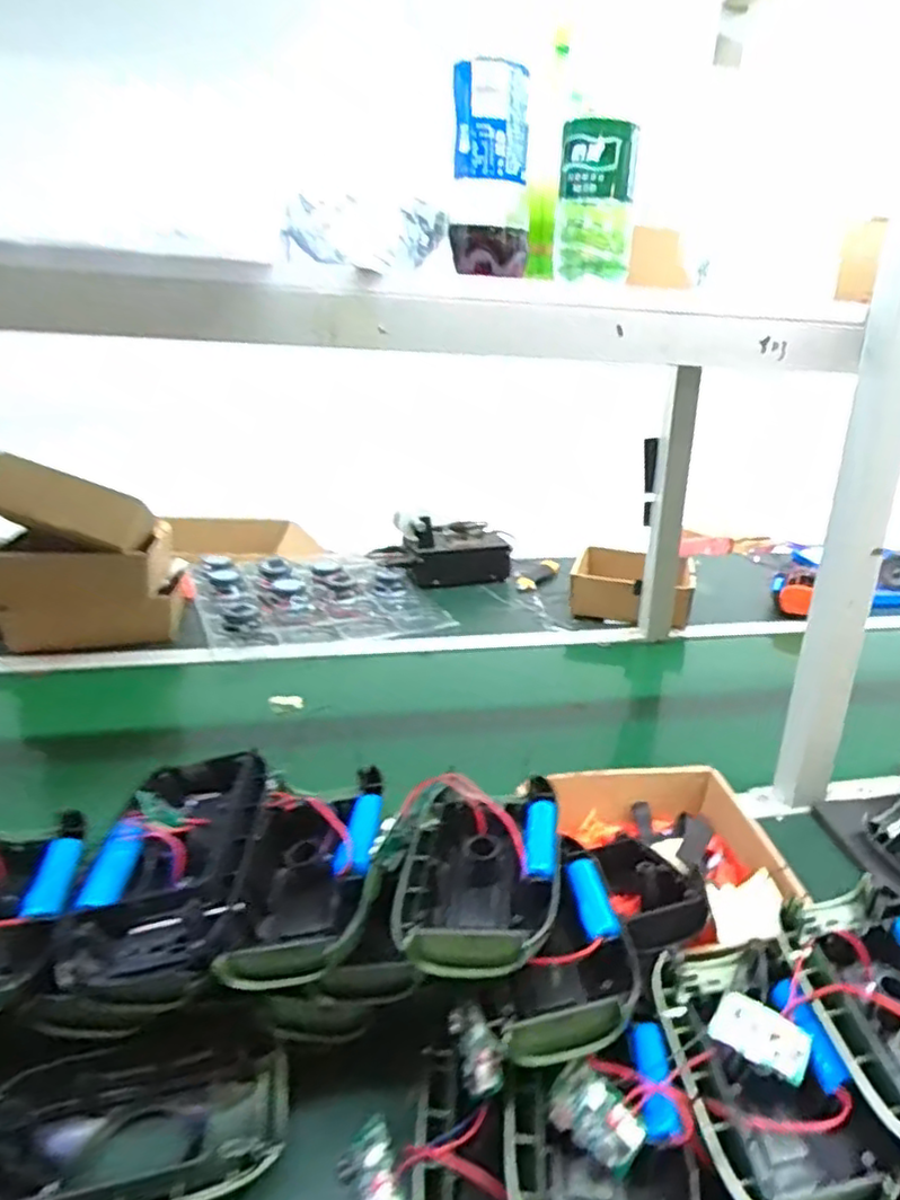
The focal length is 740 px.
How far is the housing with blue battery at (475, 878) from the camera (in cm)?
48.2
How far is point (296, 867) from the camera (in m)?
0.464
